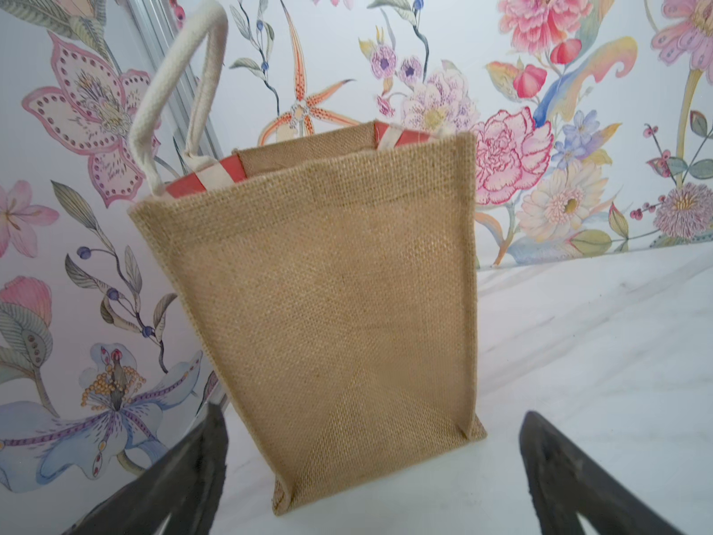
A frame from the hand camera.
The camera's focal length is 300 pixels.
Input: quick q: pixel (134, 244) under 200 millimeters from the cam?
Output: No
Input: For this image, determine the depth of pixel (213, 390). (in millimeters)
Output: 453 millimeters
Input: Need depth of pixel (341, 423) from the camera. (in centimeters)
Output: 23.4 centimeters
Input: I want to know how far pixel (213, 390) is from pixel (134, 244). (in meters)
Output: 0.216 meters
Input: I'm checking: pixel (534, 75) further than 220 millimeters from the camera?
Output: Yes
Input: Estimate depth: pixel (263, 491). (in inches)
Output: 10.5 inches
